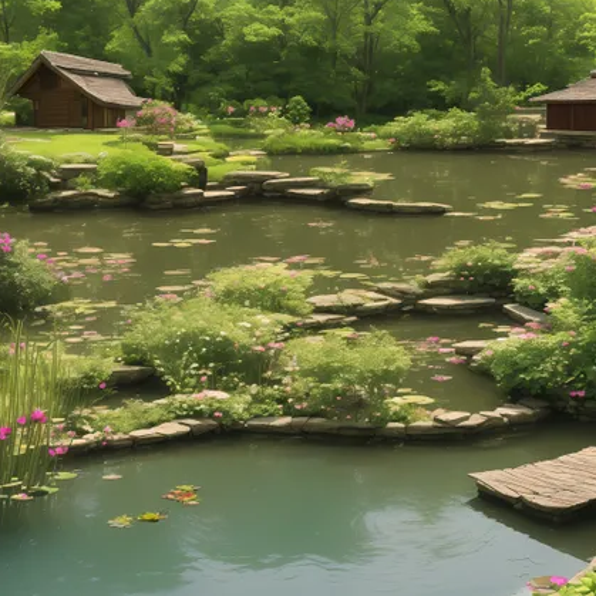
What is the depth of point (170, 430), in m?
7.484
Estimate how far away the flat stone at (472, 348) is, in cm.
944.5
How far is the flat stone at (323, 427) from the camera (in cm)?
759.0
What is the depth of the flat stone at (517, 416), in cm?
778.9
